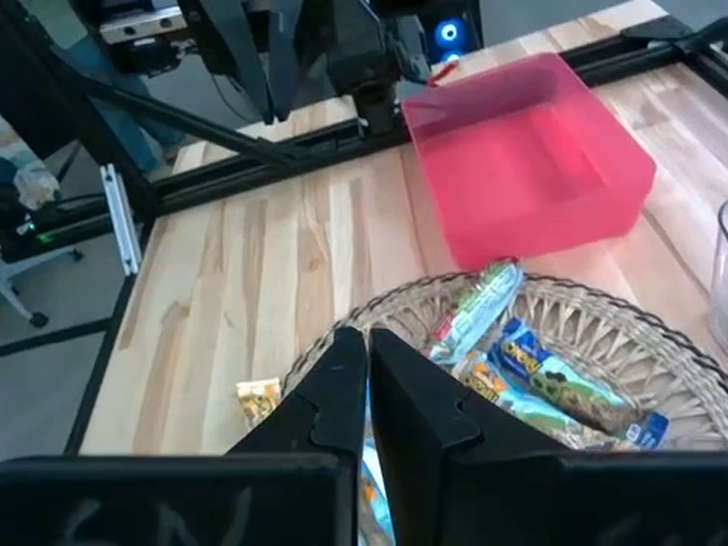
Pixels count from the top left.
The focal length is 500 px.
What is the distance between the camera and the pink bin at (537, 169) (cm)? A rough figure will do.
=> 55 cm
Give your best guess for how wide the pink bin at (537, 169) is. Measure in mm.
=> 201 mm
